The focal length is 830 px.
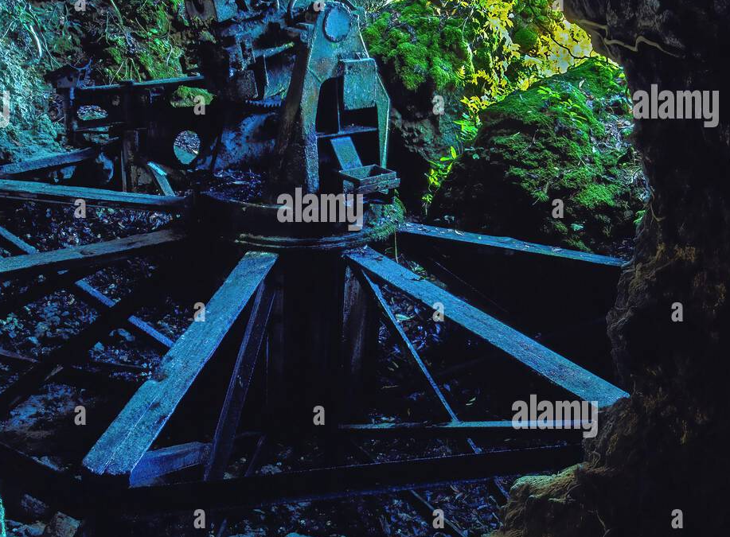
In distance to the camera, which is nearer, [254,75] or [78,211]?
[254,75]

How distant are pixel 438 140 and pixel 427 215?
2.03m

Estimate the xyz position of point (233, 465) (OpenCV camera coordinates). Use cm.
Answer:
(-63, 95, 400)

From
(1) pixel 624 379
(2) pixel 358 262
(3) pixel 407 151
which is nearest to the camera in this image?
(1) pixel 624 379

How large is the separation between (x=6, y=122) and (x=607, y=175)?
13.4 feet

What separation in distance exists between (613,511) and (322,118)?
2.57m

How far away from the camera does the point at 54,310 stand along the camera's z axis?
518cm

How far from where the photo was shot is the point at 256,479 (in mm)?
2459

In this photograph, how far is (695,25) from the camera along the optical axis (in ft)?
4.89

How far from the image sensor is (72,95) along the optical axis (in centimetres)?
471

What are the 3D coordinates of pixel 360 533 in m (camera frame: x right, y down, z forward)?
(-0.02, 1.18, 3.73)

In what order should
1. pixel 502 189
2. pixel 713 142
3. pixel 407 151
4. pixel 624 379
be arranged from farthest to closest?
pixel 407 151, pixel 502 189, pixel 624 379, pixel 713 142

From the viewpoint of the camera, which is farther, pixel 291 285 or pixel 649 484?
pixel 291 285

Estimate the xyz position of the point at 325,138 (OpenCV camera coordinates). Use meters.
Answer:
(-0.19, -0.61, 3.85)

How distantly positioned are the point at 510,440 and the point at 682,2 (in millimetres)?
3020

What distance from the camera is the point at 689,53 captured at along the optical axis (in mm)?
1533

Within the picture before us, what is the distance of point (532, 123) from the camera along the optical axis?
5.12 m

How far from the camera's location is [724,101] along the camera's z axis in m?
1.49

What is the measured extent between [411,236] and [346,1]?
1.30 metres

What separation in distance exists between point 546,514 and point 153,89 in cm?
343

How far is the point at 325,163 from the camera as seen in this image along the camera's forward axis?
3.88 metres

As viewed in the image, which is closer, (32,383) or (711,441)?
(711,441)

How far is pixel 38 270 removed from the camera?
3.52 m
